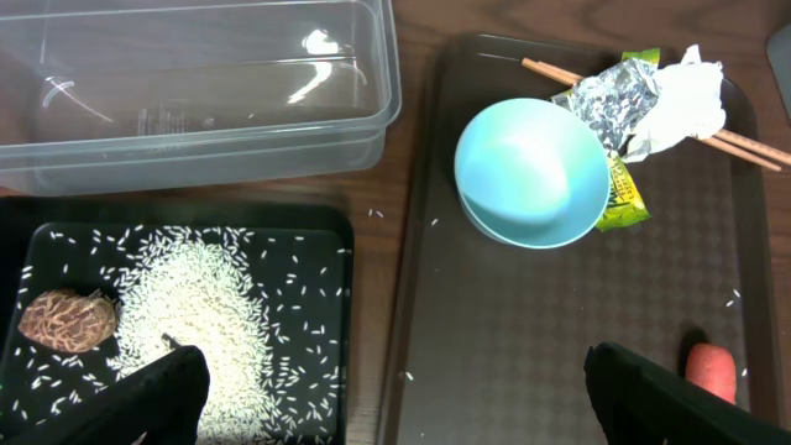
Query: Sweeping sideways from the photo's centre, which direction gets you to the edge without ever passing the large blue bowl seen at (532, 158), right or left?
Result: Left.
Query: Imagine arms parked at each side of the frame. Which arm, left or right, would need to stretch less to reach the foil wrapper?
Result: Right.
Query: Should the gripper head right in the camera's view if it wants to get sideways closer to the foil wrapper?
Result: Yes.
Query: Does hugging the right side of the frame give less or more clearance from the large blue bowl seen at (532, 158) than hugging the left side?
Result: Less.
